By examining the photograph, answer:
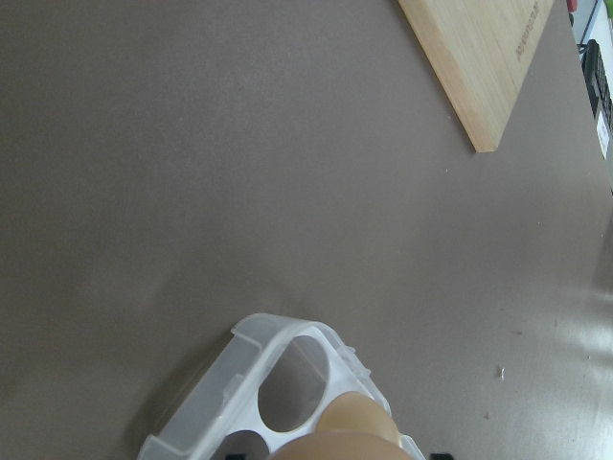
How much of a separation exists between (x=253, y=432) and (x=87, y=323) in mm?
76

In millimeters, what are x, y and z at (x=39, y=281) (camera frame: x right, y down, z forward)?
(-90, 16, 150)

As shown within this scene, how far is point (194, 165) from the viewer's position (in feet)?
0.618

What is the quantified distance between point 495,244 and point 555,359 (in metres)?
0.234

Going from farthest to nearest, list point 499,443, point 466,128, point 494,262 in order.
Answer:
point 499,443
point 494,262
point 466,128

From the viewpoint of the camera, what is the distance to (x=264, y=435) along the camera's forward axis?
0.178 meters

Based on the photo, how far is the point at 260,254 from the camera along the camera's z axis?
21.4 centimetres

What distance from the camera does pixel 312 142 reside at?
236 mm

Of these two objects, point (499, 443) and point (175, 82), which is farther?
point (499, 443)

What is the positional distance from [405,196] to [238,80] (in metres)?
0.143

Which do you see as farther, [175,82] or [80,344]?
[175,82]

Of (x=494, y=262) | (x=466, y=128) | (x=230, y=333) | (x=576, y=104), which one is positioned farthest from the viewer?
(x=576, y=104)

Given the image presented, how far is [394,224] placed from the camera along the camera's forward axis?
0.953 feet

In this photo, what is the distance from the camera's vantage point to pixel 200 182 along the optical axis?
0.625 ft

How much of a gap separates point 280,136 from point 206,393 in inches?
4.81

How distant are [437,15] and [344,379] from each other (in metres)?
0.229

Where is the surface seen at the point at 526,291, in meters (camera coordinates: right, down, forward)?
(0.225, 0.061, 0.457)

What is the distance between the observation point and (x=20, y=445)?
147 mm

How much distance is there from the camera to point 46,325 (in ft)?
0.497

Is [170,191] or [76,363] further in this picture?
[170,191]

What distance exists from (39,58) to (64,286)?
77mm

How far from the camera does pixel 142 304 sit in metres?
0.174

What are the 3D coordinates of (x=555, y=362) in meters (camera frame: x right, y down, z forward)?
(0.298, 0.157, 0.535)
